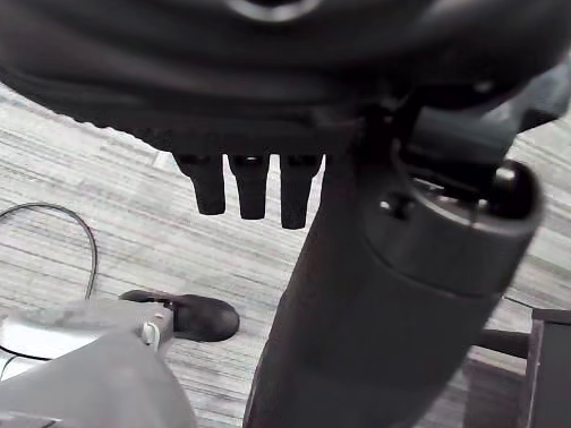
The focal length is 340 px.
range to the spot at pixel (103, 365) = 171 mm
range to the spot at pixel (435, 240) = 65 mm
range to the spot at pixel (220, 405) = 586 mm
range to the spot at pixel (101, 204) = 604 mm
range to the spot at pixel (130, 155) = 631 mm
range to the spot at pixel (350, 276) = 79 mm
